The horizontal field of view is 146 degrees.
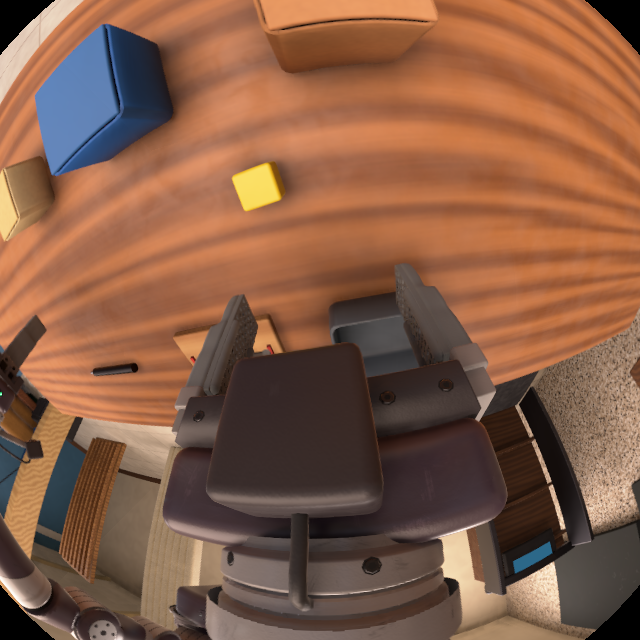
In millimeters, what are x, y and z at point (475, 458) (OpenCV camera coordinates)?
(37, 33, 45)

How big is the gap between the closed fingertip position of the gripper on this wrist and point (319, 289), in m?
0.088

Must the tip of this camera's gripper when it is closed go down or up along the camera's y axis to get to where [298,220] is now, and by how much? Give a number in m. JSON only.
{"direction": "up", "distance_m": 0.070}

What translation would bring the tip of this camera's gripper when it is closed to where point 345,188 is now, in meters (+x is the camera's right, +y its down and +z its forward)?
(0.020, -0.092, 0.026)

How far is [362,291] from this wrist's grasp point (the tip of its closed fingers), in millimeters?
99

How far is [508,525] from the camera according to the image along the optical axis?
999 millimetres

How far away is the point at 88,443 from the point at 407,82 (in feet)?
21.001

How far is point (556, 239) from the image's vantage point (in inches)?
7.73

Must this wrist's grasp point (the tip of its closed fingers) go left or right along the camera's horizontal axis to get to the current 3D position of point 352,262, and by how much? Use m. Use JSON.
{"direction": "right", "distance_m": 0.029}

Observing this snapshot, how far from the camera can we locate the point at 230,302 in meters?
0.148

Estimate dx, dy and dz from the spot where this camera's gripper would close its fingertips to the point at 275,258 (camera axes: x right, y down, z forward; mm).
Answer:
(-42, -42, 64)

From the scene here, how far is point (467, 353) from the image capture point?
0.080 m

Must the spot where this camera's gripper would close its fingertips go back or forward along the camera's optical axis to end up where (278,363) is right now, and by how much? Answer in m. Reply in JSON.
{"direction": "back", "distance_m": 0.102}

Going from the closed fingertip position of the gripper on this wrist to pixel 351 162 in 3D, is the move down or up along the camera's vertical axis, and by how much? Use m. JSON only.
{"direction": "up", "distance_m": 0.109}

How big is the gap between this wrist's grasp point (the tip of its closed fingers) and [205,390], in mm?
91

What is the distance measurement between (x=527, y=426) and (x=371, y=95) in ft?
10.329

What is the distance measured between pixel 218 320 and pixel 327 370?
244 mm

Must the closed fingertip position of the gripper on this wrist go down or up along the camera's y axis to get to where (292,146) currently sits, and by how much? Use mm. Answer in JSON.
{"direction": "up", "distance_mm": 119}

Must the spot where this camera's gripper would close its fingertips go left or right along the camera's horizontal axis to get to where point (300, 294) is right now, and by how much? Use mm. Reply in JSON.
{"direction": "left", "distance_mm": 20}

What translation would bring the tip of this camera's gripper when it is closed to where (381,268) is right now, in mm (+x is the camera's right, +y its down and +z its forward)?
(58, -34, 72)
